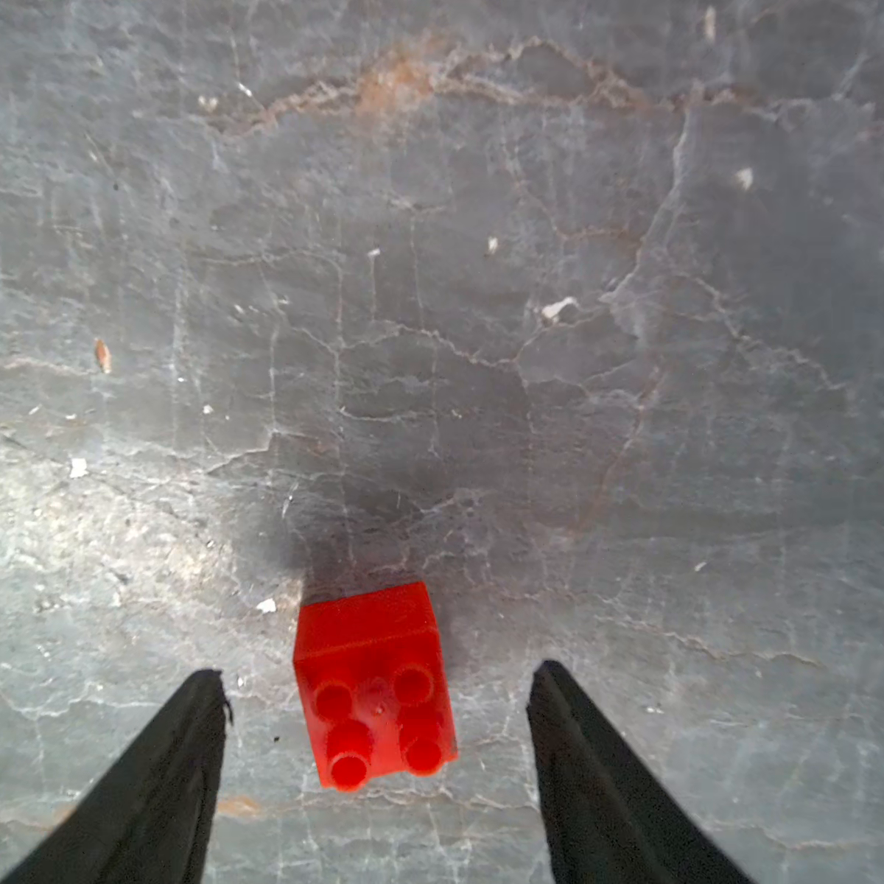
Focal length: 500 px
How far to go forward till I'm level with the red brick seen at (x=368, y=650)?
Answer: 9 mm in the pointing direction.
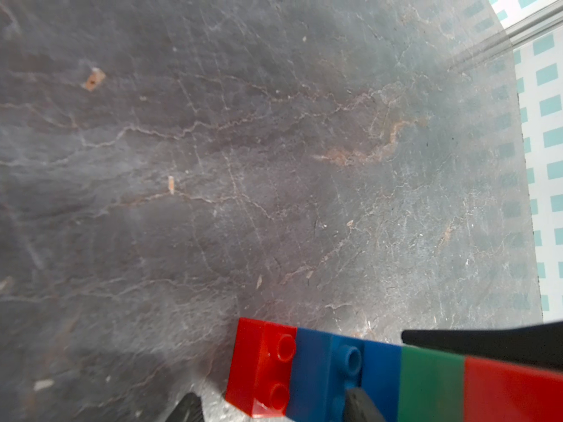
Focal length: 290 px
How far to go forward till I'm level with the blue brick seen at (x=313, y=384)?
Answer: 8 mm in the pointing direction.
